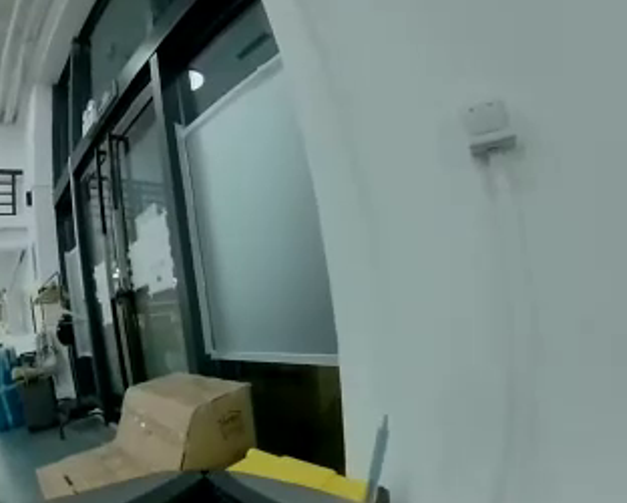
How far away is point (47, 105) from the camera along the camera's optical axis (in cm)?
300.8

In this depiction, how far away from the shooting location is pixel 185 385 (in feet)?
3.30

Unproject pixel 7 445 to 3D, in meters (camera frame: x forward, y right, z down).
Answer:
(1.291, -2.440, 1.537)

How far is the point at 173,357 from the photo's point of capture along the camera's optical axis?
1.53 meters

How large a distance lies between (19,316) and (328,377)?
432.1 cm

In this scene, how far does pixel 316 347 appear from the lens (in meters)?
1.10

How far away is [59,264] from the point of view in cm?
272.3

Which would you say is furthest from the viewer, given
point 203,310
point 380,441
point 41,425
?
point 41,425

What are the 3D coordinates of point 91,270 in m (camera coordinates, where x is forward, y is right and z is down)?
(2.235, -1.951, 0.093)

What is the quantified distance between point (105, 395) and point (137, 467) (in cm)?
194.8

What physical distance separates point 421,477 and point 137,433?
91.6cm

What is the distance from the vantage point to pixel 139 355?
1742mm

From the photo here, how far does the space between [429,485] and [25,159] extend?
5599 millimetres

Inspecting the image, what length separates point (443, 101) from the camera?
0.60 meters

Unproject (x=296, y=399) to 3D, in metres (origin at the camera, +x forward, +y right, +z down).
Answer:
(1.366, -0.052, 0.702)

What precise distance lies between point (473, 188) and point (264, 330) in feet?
3.08

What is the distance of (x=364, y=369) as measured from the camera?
0.64 m

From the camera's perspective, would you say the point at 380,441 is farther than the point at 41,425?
No

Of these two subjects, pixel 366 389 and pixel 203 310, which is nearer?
pixel 366 389

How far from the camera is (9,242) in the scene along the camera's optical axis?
285.4 cm

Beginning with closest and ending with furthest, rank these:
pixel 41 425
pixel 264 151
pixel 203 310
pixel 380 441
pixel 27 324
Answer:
1. pixel 380 441
2. pixel 264 151
3. pixel 203 310
4. pixel 41 425
5. pixel 27 324

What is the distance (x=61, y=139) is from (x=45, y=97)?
83.9 cm
